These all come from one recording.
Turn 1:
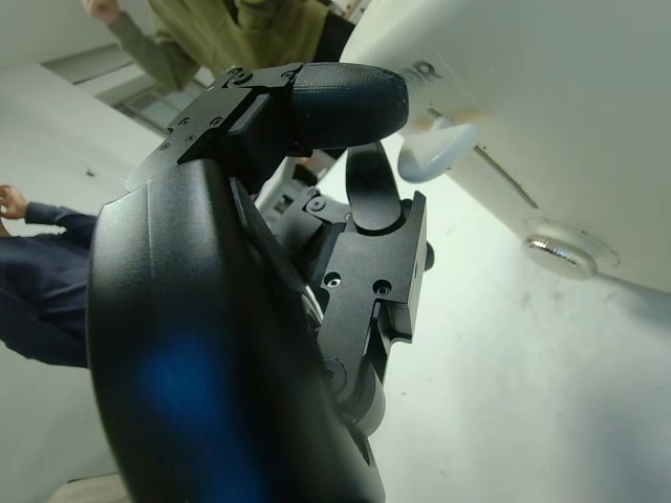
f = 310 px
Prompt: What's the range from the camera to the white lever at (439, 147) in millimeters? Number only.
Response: 102

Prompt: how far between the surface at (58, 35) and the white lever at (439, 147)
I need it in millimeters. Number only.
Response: 3507

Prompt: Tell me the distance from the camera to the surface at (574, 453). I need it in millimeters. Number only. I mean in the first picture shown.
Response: 133

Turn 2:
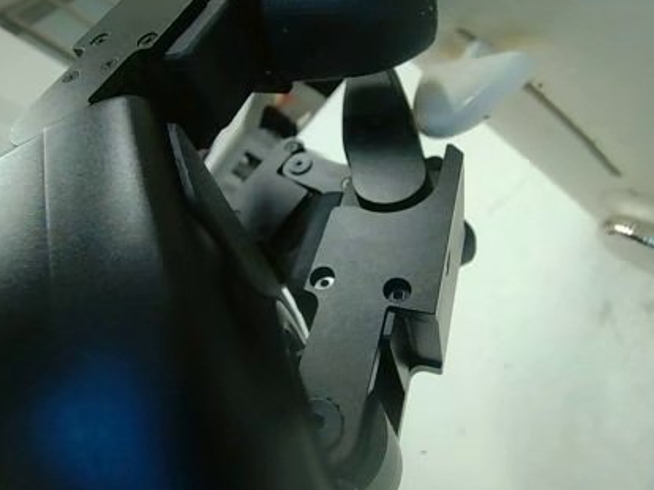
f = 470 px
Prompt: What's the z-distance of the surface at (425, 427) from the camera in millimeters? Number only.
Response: 239

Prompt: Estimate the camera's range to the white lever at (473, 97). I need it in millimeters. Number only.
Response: 99

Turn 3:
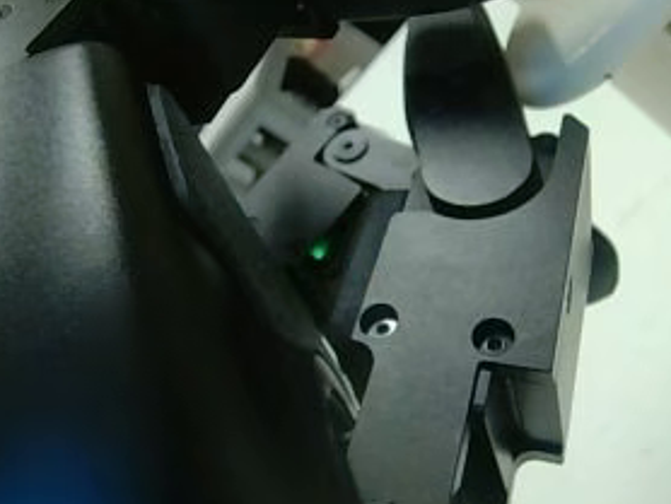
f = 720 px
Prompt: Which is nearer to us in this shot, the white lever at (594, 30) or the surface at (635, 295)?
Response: white lever at (594, 30)

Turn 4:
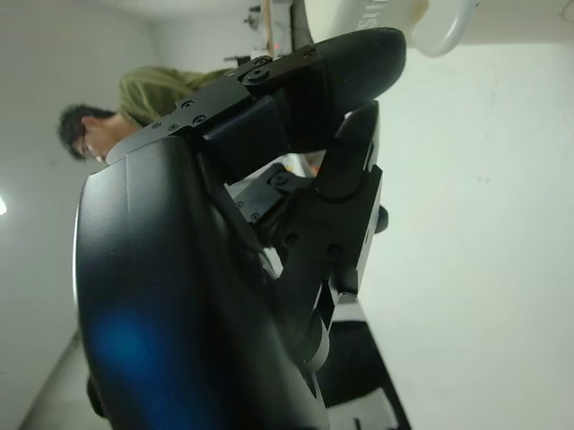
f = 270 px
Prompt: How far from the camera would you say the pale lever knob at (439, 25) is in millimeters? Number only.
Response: 96

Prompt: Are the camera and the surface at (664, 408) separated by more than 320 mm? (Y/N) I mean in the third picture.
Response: N.

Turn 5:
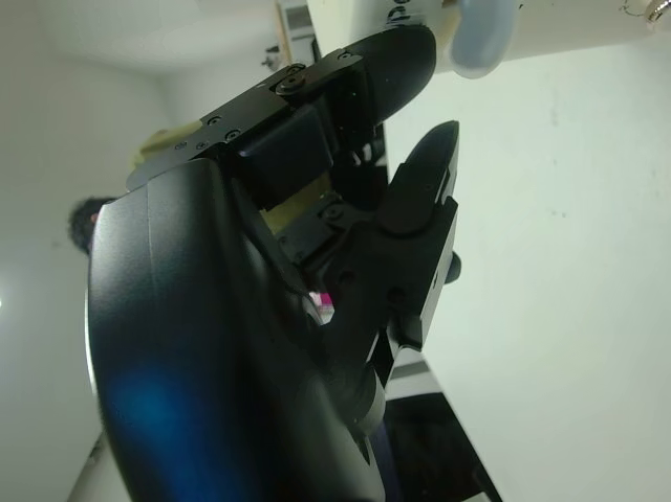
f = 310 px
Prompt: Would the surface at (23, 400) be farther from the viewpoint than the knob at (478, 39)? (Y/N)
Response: Y.

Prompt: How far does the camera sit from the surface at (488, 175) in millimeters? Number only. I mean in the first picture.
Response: 130

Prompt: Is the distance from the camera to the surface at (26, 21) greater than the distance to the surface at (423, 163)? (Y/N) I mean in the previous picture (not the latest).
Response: Y.

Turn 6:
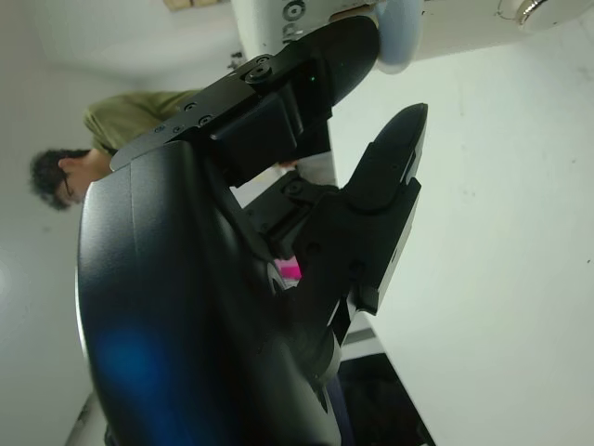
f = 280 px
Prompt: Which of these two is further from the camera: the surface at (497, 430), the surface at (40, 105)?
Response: surface at (40, 105)

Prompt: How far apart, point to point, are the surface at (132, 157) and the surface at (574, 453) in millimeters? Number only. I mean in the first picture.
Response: 3012

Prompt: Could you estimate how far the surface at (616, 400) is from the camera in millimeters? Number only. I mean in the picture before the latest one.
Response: 228

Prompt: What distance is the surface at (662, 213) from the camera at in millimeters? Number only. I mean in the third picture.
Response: 254

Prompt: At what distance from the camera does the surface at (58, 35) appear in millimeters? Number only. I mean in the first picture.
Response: 2367

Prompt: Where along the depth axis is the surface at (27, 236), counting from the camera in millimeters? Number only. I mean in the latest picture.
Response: 2338

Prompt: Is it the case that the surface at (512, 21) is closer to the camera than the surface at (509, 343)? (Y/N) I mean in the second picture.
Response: Y.

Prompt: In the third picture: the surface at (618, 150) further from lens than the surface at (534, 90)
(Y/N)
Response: Y.

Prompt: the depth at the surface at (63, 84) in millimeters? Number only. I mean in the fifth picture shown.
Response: 2622

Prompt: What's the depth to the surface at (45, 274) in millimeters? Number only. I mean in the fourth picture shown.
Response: 2448

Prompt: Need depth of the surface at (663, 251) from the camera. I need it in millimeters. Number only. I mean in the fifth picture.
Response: 169

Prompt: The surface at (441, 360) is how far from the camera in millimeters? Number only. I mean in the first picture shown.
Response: 214

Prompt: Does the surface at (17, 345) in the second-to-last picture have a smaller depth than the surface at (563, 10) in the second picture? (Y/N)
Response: N.

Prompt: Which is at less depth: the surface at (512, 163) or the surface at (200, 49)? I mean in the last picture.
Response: surface at (512, 163)

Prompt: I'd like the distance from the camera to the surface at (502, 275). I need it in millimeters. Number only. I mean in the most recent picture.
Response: 228

